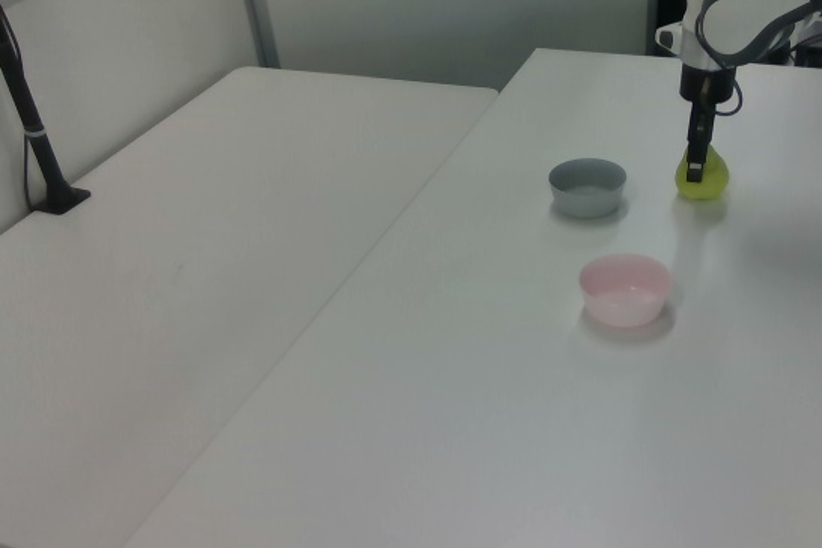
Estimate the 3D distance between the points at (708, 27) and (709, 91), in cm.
17.0
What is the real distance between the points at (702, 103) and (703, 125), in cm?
3.1
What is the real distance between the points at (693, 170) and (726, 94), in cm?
12.0
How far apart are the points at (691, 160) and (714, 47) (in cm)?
22.3
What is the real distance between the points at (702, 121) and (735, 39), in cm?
20.7
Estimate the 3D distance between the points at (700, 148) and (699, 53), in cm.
13.2
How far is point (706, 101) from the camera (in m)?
1.28
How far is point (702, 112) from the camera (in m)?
1.29
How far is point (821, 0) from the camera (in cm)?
102.2
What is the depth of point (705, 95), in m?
1.27
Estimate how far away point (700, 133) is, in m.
1.28
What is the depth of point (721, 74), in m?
1.26
